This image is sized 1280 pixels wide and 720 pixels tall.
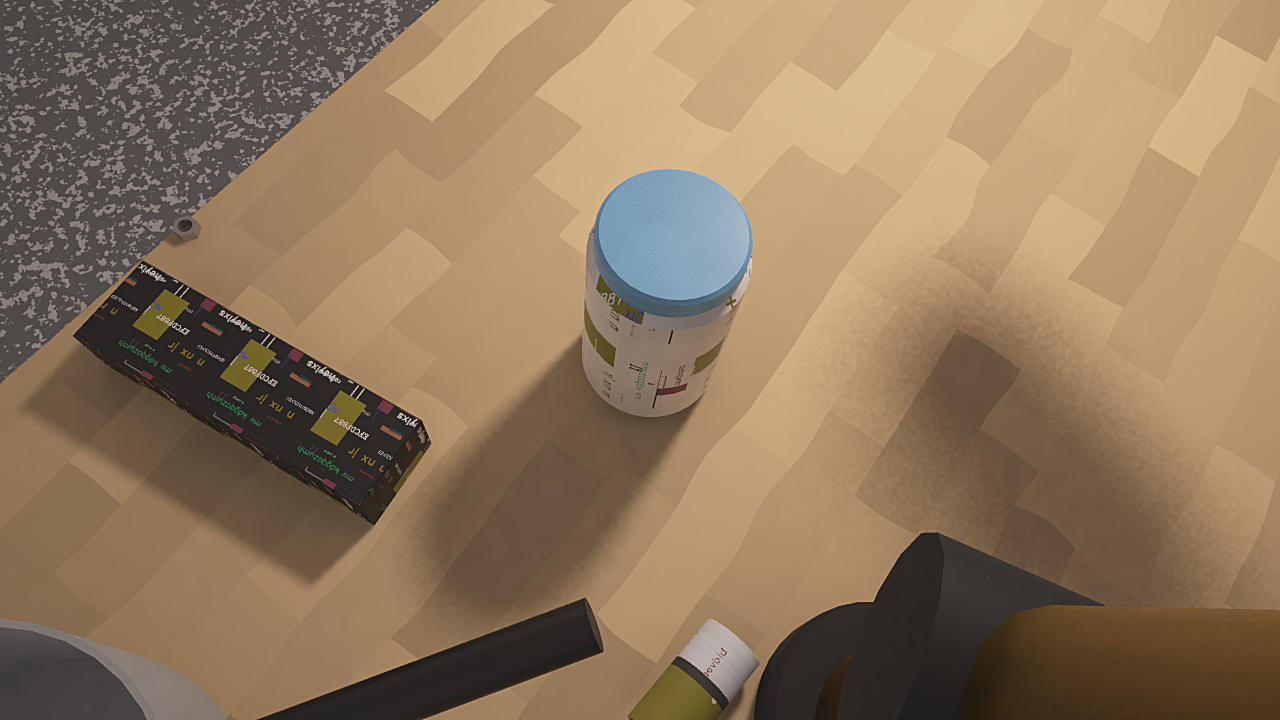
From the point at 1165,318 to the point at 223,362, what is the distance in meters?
0.550

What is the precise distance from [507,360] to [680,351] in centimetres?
13.3

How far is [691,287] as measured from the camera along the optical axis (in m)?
0.395

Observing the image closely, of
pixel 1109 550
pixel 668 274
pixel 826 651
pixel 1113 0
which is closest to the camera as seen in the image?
pixel 668 274

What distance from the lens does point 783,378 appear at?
533 mm

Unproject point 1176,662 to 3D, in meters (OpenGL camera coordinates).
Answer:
(0.103, -0.058, -0.175)

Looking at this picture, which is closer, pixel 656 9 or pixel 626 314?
pixel 626 314

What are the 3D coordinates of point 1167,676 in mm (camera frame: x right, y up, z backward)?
(100, -60, -174)

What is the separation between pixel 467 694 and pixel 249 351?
8.92 inches

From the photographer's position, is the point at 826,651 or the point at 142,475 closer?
the point at 826,651

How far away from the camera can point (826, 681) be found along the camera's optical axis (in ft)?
1.408

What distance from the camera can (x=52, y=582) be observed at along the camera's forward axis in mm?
458

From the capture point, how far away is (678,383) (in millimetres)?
469

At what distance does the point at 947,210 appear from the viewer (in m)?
0.589

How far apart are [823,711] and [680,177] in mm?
251

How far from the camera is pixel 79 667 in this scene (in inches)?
17.29

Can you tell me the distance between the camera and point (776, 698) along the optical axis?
42.8cm
